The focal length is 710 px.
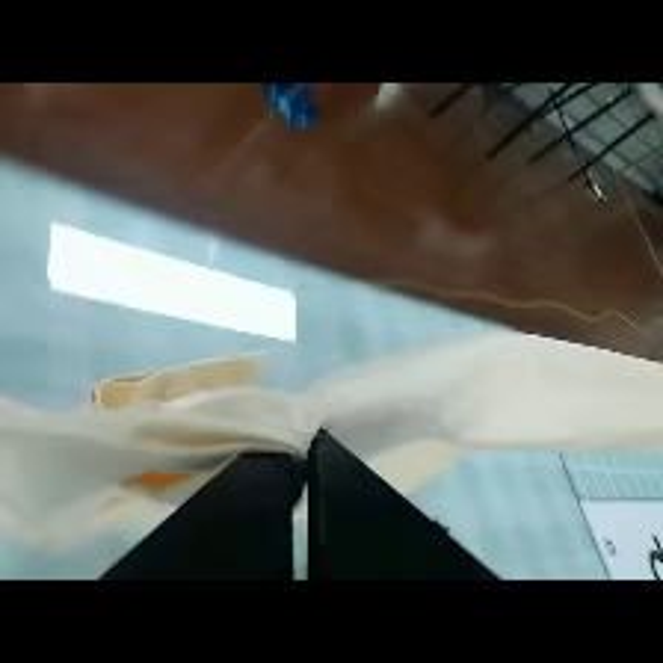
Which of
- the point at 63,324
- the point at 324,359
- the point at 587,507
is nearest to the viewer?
the point at 63,324

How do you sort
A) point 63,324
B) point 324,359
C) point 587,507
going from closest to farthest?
point 63,324
point 324,359
point 587,507

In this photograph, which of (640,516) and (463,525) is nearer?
(463,525)

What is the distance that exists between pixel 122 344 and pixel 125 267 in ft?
0.250

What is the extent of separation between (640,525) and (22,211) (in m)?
0.941

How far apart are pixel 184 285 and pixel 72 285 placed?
0.111m

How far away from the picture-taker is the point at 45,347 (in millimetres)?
529

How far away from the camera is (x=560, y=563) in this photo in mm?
872

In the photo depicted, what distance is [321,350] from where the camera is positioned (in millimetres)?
732

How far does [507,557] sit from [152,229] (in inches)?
20.94

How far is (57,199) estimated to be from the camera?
59.7cm

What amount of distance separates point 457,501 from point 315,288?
285mm

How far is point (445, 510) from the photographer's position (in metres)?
0.773

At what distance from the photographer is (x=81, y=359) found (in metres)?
0.546

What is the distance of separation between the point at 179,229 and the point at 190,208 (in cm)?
4.0

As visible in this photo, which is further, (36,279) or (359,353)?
(359,353)

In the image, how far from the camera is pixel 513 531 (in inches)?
33.02

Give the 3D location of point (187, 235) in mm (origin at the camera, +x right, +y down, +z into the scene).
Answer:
(-118, -105, 690)

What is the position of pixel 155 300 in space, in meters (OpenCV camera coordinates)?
(-0.133, -0.037, 0.617)

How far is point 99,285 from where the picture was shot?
58.5 cm

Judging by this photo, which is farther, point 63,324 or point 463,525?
point 463,525

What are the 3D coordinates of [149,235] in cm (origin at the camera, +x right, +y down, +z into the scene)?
(-14.7, -9.9, 65.4)

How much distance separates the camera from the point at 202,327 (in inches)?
24.99
